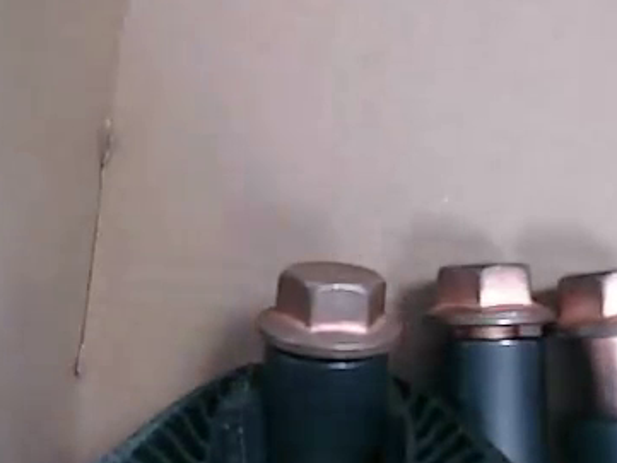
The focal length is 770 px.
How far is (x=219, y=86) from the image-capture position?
6.48 inches

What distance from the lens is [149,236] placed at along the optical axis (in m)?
0.163

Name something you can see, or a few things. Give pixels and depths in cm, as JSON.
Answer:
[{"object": "cardboard box", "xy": [7, 214], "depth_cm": 13.9}]

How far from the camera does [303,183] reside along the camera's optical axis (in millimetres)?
158

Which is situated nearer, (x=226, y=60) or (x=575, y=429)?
(x=575, y=429)

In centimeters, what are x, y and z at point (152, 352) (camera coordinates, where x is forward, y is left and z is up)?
(15.9, 3.2, -2.5)

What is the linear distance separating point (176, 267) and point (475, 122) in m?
0.068

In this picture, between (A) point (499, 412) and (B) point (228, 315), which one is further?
(B) point (228, 315)

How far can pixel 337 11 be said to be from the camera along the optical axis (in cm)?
16.2

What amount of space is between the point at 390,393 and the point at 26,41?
0.088m

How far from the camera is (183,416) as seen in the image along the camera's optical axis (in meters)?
0.117

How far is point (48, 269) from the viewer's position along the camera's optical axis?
152 millimetres

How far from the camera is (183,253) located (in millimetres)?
161

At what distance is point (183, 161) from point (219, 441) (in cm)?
6.9

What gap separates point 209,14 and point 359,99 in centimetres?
3.8

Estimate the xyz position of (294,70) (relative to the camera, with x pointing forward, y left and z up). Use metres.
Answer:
(0.162, 0.003, 0.033)

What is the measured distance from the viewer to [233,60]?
165 millimetres
